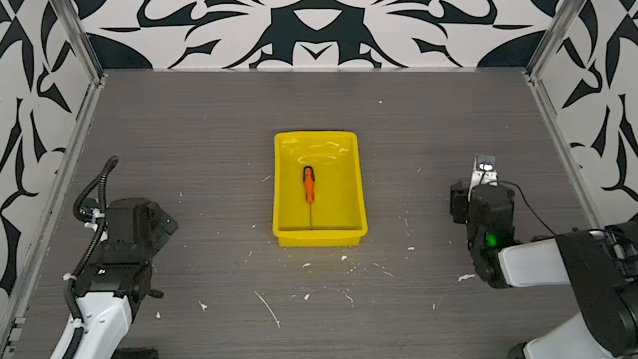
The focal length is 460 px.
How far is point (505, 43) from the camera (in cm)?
122.0
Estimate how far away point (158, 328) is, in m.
0.842
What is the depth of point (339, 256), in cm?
91.3
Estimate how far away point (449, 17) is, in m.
1.167
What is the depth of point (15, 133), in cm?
94.6
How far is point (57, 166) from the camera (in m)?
1.107
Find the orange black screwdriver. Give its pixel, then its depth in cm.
(308, 174), 100.1 cm
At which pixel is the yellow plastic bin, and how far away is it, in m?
(338, 220), 0.967 m
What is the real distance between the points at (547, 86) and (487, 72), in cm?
16.7
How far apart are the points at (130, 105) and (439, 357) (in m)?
0.913
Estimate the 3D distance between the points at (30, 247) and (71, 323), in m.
0.539
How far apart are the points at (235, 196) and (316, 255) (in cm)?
21.4
